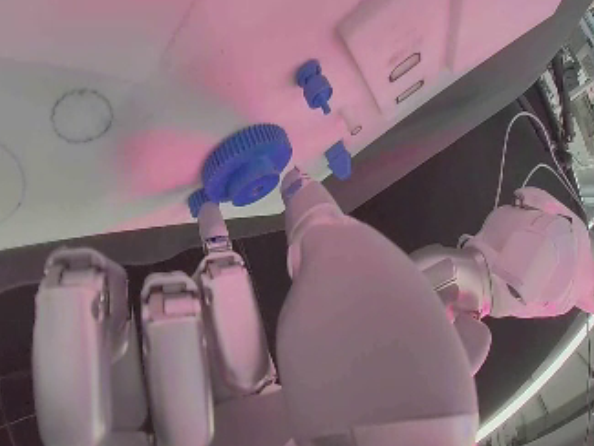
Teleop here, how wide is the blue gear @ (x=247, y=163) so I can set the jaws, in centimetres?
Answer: The estimated width of the blue gear @ (x=247, y=163) is 5.6 cm.
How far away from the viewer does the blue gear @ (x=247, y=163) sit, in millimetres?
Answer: The estimated depth of the blue gear @ (x=247, y=163) from the camera is 141 mm.
